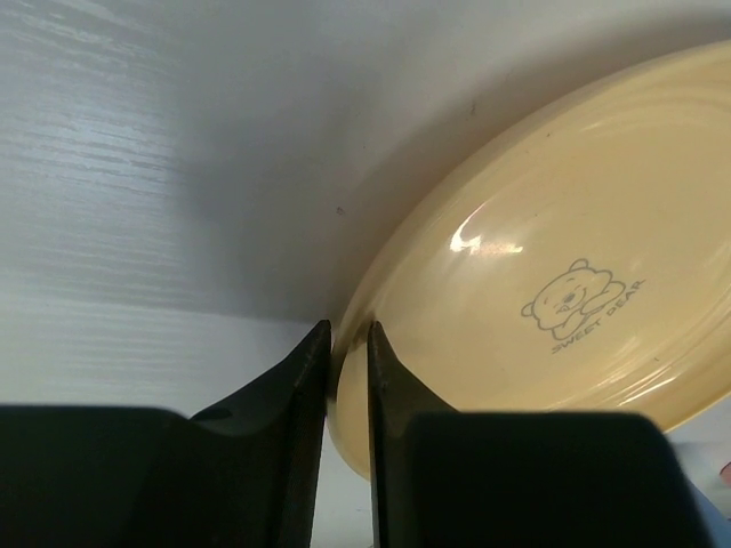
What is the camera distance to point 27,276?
0.113m

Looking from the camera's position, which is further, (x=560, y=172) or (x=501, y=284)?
(x=501, y=284)

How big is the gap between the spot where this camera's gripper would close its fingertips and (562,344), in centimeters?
9.6

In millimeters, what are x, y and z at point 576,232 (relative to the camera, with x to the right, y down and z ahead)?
(69, -15, 146)

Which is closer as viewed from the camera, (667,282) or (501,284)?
(501,284)

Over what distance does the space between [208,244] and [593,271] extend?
13.1cm

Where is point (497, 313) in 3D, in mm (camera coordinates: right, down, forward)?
(48, 13, 162)

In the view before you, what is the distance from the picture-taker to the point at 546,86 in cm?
11.3

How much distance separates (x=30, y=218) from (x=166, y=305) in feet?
0.129

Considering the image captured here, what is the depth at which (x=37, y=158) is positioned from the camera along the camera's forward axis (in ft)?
0.314

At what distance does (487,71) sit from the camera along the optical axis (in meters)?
0.107

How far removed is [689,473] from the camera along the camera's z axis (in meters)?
0.361

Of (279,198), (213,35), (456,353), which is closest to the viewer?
(213,35)

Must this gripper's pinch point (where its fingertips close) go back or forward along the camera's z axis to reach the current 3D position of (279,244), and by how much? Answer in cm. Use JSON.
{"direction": "back", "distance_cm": 2.5}

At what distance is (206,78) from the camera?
9.4cm

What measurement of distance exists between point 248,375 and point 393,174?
0.087m

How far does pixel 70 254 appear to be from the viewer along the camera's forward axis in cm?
11.2

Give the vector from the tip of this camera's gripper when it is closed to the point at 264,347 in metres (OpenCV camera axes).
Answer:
(-0.028, 0.007, 0.000)

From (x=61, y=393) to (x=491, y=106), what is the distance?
15.5 cm

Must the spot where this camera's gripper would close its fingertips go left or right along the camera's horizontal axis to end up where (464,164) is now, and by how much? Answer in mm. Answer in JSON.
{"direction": "right", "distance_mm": 33}

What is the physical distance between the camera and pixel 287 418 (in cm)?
7.3

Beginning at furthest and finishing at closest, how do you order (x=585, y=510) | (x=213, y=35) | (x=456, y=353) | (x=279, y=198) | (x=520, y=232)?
(x=456, y=353) → (x=520, y=232) → (x=279, y=198) → (x=213, y=35) → (x=585, y=510)

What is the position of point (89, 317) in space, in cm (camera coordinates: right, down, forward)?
(-7.8, 1.1, 12.6)

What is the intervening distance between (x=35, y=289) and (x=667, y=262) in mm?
207

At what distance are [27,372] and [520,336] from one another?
167 millimetres

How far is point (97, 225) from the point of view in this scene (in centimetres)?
10.9
